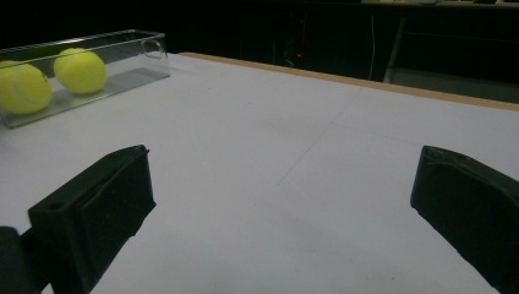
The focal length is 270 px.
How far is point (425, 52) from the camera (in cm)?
142.4
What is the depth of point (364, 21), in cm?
151.0
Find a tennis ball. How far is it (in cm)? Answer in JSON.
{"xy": [80, 70], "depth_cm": 35.7}
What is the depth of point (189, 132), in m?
0.31
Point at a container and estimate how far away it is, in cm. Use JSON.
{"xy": [56, 79], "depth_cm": 33.9}
